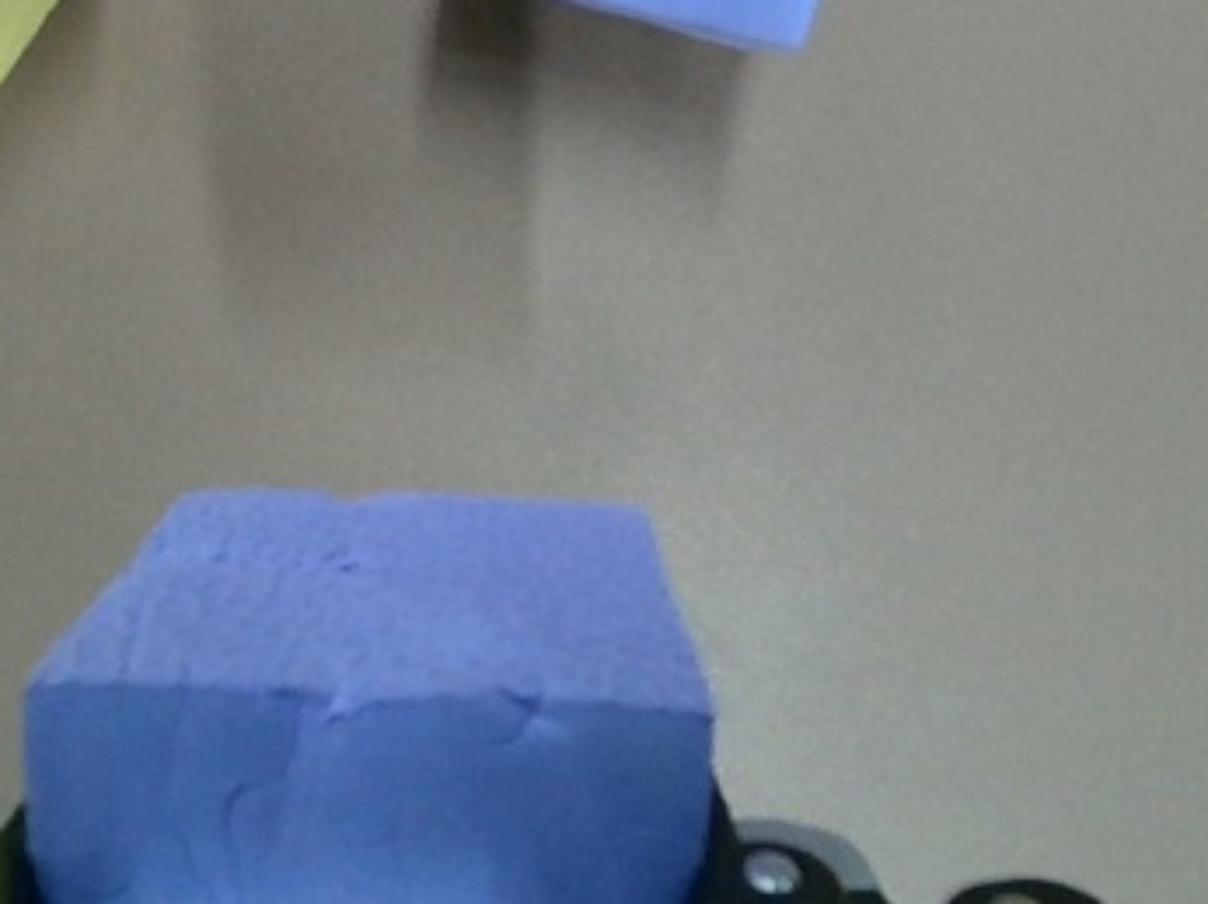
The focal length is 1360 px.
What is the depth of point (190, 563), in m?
0.135
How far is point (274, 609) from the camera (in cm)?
12.5
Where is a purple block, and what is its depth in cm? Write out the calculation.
Pixel: (375, 752)
Opposite edges: (29, 797), (706, 797)
Span in pixels = 706 - 29 = 677 px
Physical span ≈ 5.7 cm
Distance from the camera = focal length × physical span / span in pixels = 1360 × 5.7 / 677 = 11.5 cm
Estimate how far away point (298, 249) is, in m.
0.279
